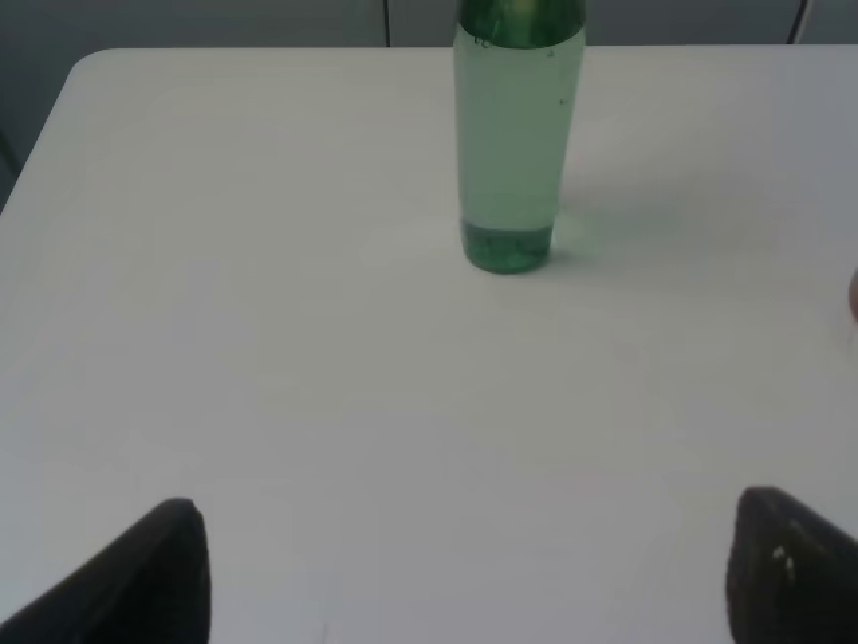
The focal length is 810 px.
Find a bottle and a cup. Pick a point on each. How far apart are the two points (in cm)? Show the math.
Bottle: at (516, 149), depth ≈ 40.5 cm
Cup: at (854, 294), depth ≈ 43.9 cm
Difference in the image plane ≈ 19.6 cm
Depth difference = 43.9 − 40.5 = 3.4 cm
Total distance = √(difference in the image plane² + depth difference²) = √(19.6² + 3.4²) = 19.9 cm
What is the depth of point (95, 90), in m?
0.609
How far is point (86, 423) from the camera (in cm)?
42.3
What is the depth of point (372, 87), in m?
0.609
